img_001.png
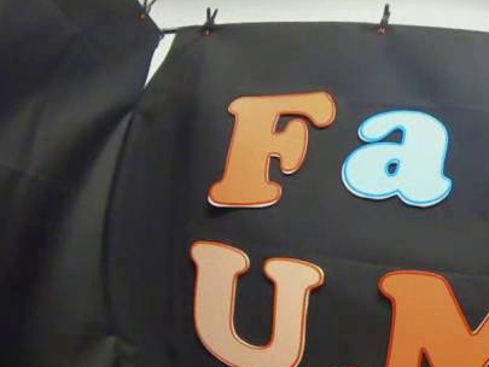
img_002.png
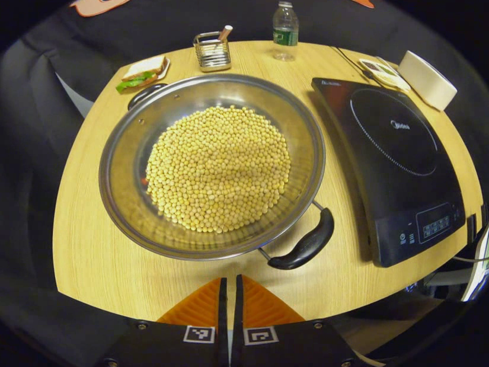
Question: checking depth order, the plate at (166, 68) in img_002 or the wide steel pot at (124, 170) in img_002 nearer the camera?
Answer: The wide steel pot

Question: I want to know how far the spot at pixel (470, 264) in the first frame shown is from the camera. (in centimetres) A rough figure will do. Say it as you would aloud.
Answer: Thirty-three centimetres

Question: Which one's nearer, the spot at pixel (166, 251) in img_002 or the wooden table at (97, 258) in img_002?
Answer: The spot at pixel (166, 251) in img_002

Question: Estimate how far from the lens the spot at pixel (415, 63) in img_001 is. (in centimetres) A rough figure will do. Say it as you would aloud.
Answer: Forty-three centimetres

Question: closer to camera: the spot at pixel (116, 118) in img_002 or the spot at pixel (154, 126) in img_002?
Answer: The spot at pixel (154, 126) in img_002

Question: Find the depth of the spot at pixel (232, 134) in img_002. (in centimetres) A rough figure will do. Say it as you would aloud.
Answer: Twenty-five centimetres

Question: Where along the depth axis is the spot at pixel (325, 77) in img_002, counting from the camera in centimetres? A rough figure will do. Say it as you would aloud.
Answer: Thirty-four centimetres

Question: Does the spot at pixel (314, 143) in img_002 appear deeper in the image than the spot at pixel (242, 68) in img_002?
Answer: No

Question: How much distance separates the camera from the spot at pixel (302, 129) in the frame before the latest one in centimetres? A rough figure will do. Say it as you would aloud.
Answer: Forty-six centimetres

